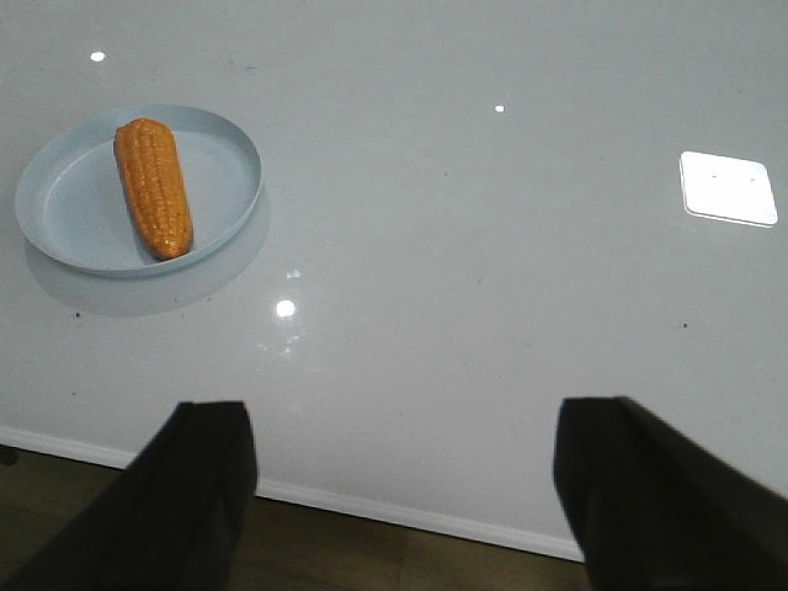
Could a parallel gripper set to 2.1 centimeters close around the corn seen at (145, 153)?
No
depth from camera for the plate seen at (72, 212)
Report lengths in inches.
19.1 inches
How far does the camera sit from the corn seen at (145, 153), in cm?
46.9 centimeters
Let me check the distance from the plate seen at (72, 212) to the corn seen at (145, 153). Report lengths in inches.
3.1 inches
